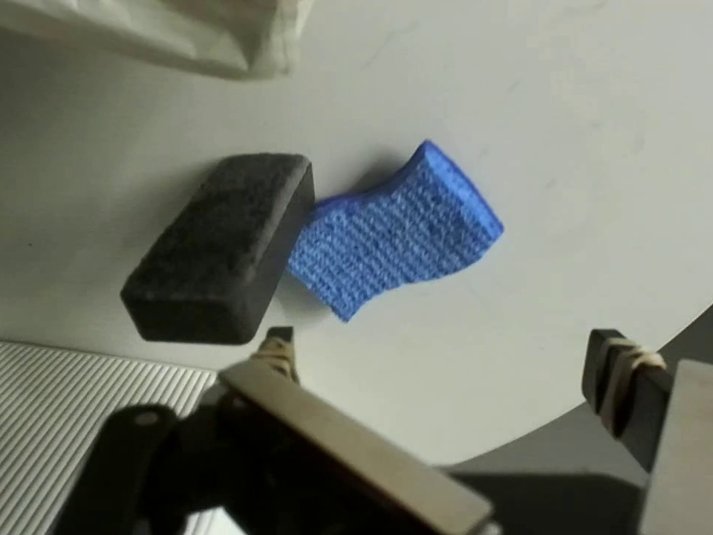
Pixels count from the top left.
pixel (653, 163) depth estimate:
10.7 in.
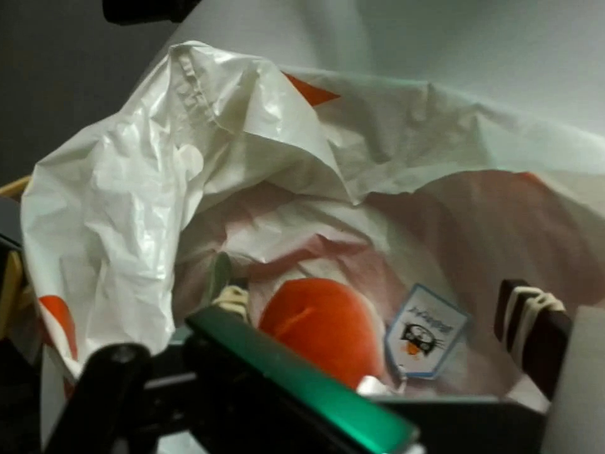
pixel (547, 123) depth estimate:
7.9 in.
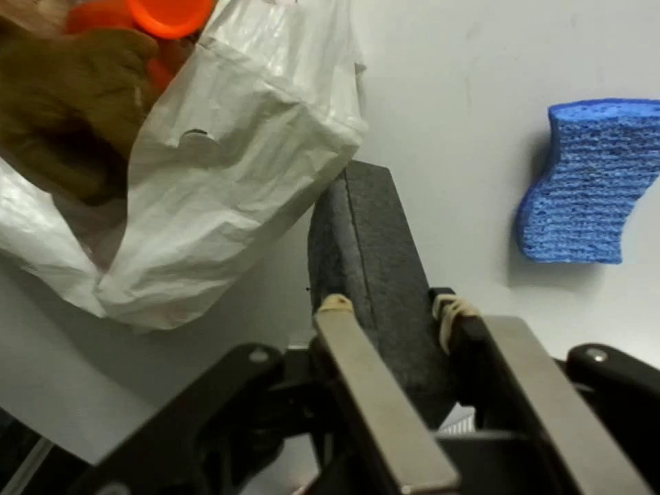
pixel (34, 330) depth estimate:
21.4 in.
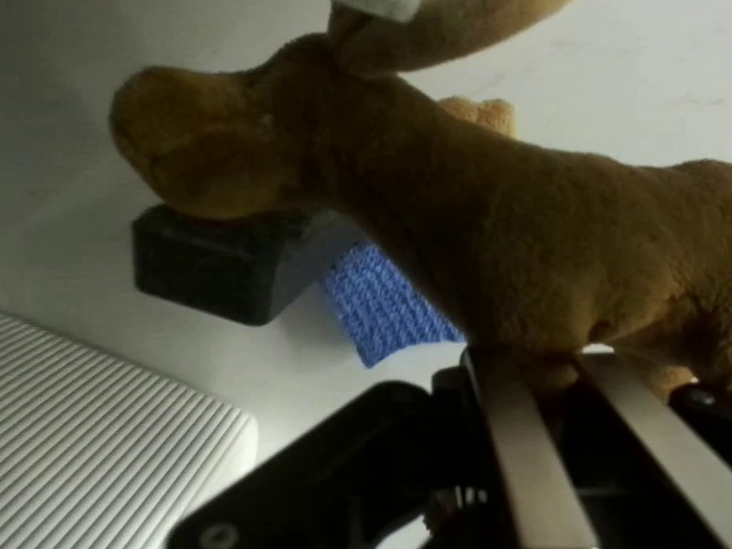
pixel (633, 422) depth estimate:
3.7 in.
